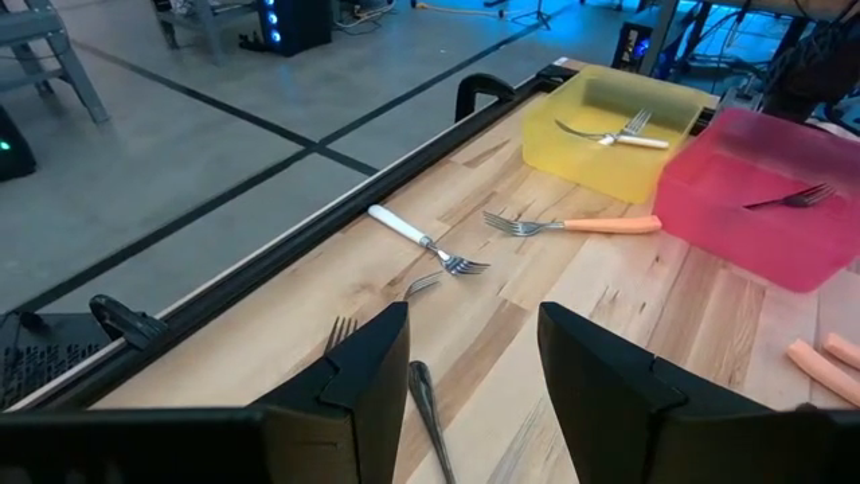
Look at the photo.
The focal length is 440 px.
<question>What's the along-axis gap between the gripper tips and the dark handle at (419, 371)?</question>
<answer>approximately 20.1 cm</answer>
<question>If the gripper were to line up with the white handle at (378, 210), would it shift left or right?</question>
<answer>left</answer>
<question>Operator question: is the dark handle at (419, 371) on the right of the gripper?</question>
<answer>no</answer>
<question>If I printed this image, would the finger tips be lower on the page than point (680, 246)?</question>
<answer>yes</answer>
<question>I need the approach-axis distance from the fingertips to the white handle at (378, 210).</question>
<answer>approximately 38.6 cm</answer>
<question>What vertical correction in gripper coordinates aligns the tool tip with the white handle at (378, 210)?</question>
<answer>down 7.6 cm</answer>
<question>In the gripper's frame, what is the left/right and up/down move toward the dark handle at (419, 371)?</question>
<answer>left 2.3 cm, down 16.1 cm</answer>
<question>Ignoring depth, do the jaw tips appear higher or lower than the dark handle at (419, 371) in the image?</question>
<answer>higher</answer>
